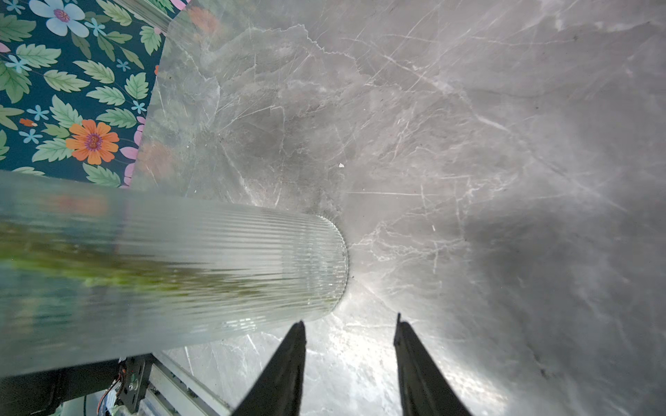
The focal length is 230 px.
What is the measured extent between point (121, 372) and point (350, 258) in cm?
43.7

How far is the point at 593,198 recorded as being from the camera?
0.400 feet

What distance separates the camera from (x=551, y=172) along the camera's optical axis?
0.439ft

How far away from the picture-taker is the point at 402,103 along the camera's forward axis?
196 mm

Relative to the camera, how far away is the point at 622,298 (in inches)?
4.34

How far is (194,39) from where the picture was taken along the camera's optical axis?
52.6 centimetres

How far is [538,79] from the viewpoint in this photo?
146mm

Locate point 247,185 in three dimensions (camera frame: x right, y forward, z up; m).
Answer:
(-0.129, 0.299, 0.019)

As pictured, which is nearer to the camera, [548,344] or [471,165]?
[548,344]

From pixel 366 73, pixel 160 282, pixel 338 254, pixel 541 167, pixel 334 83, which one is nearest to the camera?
pixel 160 282

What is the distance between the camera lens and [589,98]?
13.1 centimetres

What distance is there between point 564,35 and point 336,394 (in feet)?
0.910

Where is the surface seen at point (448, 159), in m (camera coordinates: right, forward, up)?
(0.072, 0.167, 0.028)

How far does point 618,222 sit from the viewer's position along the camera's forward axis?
116mm

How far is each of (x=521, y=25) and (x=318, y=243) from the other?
20.4 centimetres

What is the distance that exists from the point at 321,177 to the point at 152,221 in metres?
0.140

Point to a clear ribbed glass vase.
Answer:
(216,269)

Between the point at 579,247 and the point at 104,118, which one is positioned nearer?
the point at 579,247
